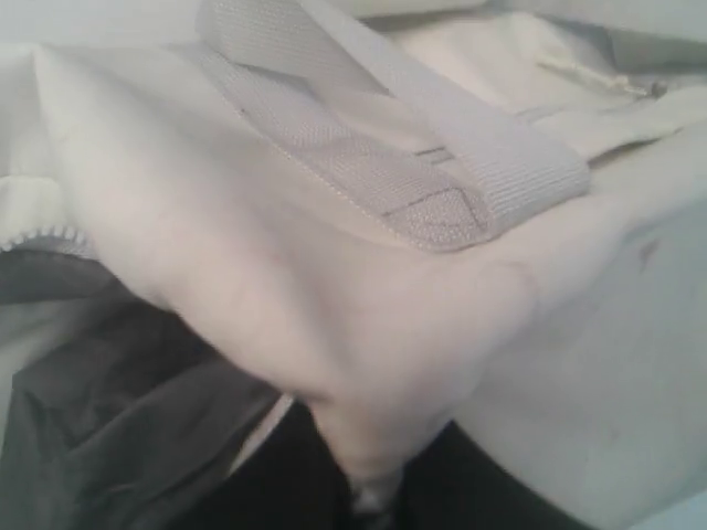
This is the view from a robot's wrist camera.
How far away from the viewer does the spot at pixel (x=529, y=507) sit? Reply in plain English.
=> Maybe 64 millimeters.
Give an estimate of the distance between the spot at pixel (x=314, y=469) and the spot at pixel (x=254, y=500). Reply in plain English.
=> Straight line: 10 millimeters.
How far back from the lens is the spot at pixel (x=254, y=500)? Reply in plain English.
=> I'd say 66 millimeters.
